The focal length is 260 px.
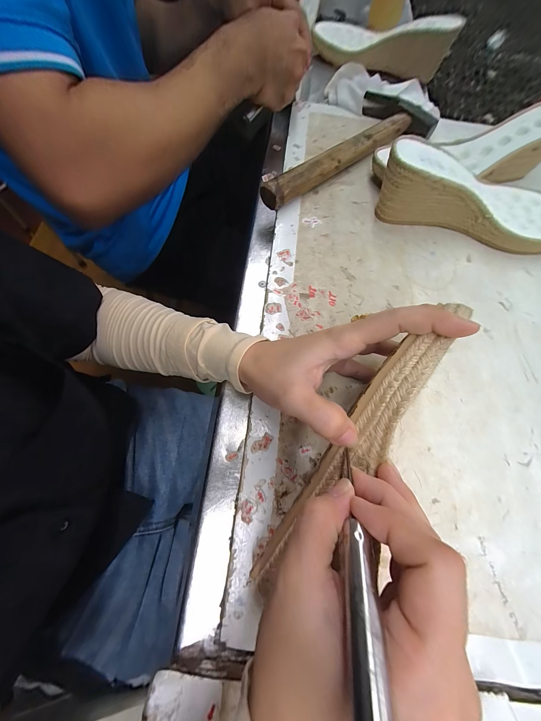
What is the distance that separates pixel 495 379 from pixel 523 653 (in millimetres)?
202

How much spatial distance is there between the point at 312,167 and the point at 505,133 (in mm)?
241

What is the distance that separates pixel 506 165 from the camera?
32.1cm

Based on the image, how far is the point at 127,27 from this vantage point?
0.366 m

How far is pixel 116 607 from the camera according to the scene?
293 millimetres

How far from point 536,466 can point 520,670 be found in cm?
14.1

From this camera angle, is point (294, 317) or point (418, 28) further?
point (418, 28)

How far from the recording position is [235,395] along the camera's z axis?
25.3cm

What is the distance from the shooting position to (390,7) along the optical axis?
0.530m

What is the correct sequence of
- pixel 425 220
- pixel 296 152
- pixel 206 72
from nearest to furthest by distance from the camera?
pixel 206 72 < pixel 425 220 < pixel 296 152

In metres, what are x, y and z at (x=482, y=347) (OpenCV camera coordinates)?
(0.215, -0.013, 0.265)

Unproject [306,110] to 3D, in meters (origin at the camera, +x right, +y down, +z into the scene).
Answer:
(0.056, -0.385, 0.403)

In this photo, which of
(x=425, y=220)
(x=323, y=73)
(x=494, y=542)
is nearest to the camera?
(x=494, y=542)

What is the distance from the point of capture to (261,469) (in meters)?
0.216

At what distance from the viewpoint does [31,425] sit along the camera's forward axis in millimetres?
171

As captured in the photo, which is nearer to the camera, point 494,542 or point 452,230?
point 494,542

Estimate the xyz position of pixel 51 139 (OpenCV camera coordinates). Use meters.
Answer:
(-0.176, -0.178, 0.211)

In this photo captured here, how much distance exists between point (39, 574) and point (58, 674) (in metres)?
0.198

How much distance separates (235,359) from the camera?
0.197 m

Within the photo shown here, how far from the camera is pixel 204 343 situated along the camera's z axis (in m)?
0.213

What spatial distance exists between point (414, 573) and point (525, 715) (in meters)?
0.205

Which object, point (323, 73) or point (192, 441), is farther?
point (323, 73)

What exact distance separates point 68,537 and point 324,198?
0.434 metres
